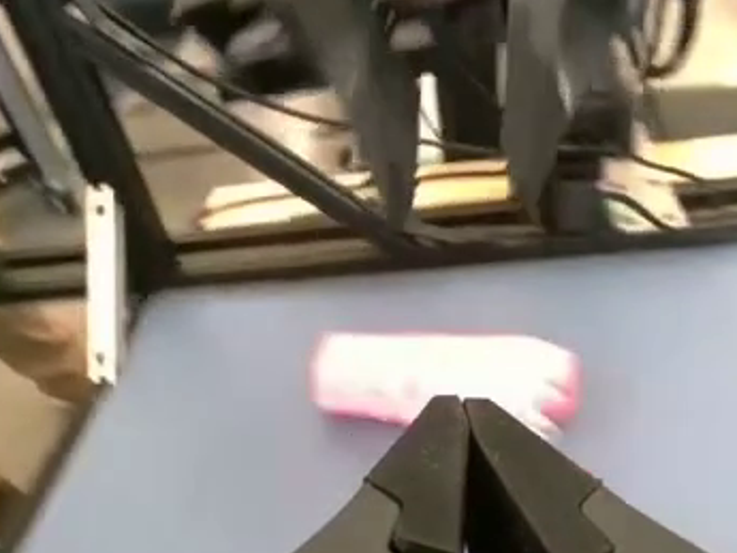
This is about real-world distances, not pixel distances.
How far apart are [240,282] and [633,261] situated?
341 millimetres

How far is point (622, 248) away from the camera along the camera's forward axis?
1.827 ft

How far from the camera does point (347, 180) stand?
0.595 metres

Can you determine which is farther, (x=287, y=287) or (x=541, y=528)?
(x=287, y=287)

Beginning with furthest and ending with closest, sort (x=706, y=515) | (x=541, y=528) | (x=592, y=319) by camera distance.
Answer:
(x=592, y=319)
(x=706, y=515)
(x=541, y=528)

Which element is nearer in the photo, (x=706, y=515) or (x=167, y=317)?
(x=706, y=515)

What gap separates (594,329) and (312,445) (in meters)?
0.218

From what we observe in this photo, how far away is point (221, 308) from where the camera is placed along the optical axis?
60.7 centimetres

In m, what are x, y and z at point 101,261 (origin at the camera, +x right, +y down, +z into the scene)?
(-0.221, -0.012, 0.580)

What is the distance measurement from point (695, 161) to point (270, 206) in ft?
1.337

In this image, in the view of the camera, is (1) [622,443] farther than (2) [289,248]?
No

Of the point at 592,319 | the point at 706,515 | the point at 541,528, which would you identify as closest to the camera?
the point at 541,528

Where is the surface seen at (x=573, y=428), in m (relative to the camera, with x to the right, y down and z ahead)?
(0.130, 0.096, 0.425)

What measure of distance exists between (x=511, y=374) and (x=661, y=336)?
0.134m

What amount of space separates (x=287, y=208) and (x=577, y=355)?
342 mm

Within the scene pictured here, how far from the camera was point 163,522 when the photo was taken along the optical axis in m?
0.426

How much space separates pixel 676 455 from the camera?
15.44 inches

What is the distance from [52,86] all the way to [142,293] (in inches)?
7.78

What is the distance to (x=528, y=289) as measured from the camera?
0.548 metres

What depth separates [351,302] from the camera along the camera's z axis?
1.892ft

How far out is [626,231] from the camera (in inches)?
21.68

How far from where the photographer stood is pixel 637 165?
1.959 ft

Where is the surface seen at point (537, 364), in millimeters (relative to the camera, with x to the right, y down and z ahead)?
(103, 54, 415)
